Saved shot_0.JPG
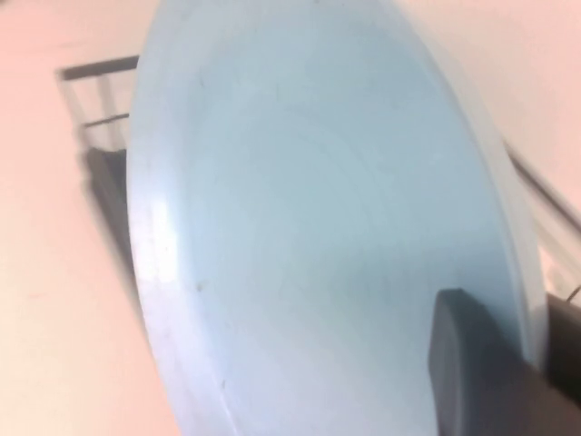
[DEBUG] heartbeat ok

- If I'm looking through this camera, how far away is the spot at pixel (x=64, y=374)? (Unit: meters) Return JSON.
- {"estimate_m": 0.430}
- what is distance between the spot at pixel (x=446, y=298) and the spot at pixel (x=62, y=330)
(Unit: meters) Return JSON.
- {"estimate_m": 0.409}
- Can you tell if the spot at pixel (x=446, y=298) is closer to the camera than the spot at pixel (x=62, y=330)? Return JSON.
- {"estimate": true}
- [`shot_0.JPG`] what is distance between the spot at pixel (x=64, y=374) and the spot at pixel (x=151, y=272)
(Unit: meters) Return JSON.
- {"estimate_m": 0.243}
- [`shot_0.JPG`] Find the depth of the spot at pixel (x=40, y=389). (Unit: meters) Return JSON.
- {"estimate_m": 0.422}
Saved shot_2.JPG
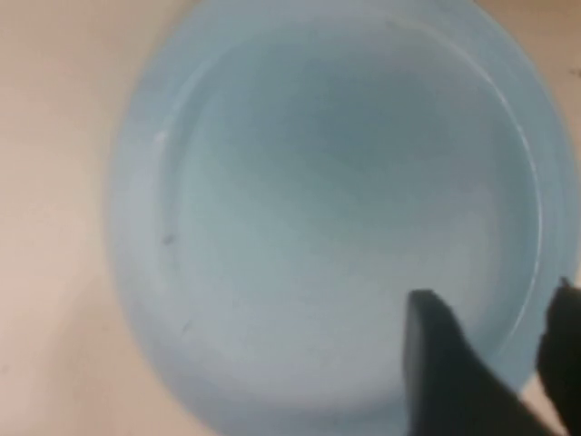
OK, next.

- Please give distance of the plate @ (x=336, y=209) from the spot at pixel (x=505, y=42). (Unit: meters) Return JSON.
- {"estimate_m": 0.085}
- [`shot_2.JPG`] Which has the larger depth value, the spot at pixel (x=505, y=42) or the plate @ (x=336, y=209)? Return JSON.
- {"estimate": "plate @ (x=336, y=209)"}
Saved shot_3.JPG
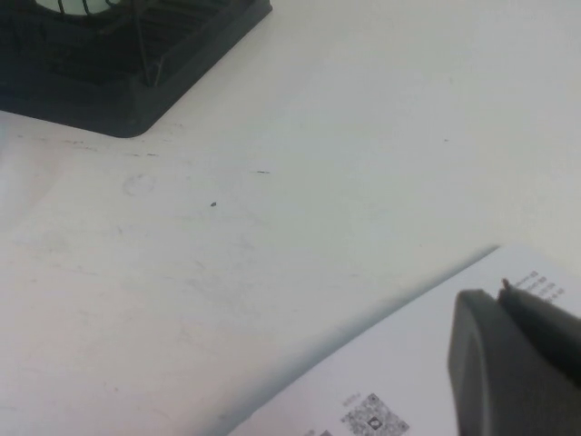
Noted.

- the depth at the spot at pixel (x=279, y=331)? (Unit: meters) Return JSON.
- {"estimate_m": 0.273}
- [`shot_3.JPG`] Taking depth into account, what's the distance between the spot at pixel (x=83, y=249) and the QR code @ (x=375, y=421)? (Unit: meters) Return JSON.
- {"estimate_m": 0.186}
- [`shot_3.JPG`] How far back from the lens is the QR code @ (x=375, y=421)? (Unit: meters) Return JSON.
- {"estimate_m": 0.229}
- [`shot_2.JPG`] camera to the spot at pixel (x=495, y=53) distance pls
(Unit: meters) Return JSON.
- {"estimate_m": 0.190}
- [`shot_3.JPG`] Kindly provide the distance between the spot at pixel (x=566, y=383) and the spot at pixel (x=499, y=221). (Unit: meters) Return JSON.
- {"estimate_m": 0.285}
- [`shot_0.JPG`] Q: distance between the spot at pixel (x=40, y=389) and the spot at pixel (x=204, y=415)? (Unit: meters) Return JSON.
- {"estimate_m": 0.255}
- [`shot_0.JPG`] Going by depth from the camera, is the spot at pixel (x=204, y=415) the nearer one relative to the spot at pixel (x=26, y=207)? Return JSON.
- {"estimate": true}
